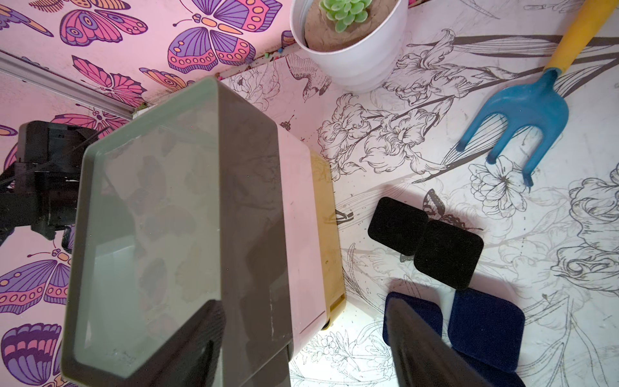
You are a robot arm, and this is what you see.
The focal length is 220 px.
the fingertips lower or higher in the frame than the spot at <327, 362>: Higher
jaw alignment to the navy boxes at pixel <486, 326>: Right 178 millimeters; down 120 millimeters
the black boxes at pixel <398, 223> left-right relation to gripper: Right
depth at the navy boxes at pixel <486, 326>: 214 millimeters
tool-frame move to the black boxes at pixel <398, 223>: Right 110 millimeters; down 61 millimeters; forward 153 millimeters
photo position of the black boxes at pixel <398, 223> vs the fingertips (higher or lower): Higher
